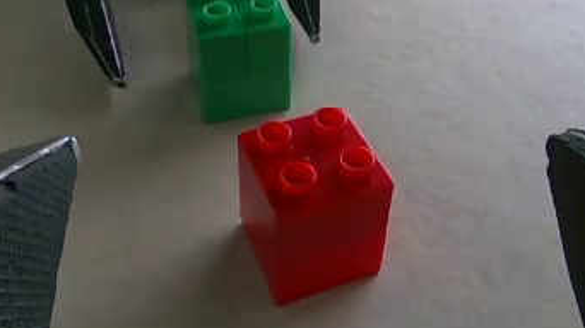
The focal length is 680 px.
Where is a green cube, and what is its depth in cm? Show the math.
Location: (240, 28)
Edge pixels: (190, 52), (292, 40)
Apparent size = sqrt((292 - 190)^2 + (52 - 40)^2) = 103 px
Physical size ≈ 3.3 cm
Depth = focal length * physical size / apparent size = 680 * 3.3 / 103 = 21.8 cm
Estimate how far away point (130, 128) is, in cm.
23.6
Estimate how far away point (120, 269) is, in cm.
19.0
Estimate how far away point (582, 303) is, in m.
0.090
